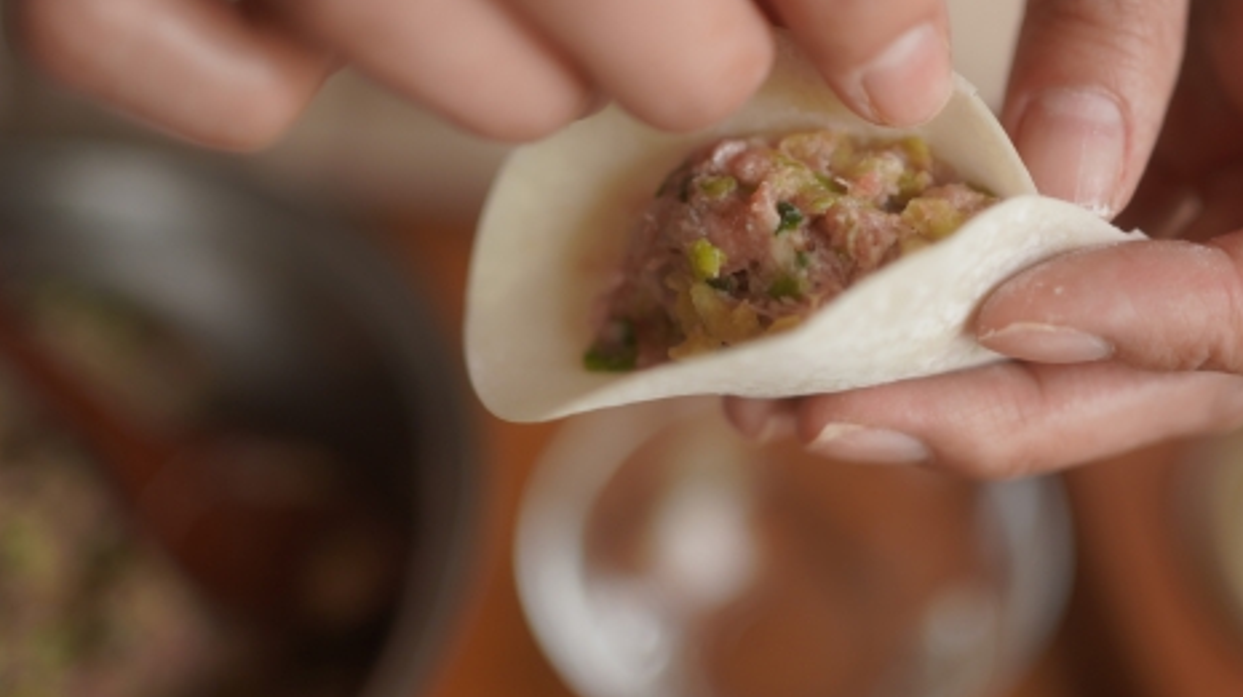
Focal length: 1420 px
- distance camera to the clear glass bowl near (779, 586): 26 cm
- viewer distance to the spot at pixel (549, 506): 26 cm
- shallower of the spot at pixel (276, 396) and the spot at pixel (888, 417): the spot at pixel (888, 417)
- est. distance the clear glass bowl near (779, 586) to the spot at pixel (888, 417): 10 cm
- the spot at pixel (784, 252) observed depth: 17 cm
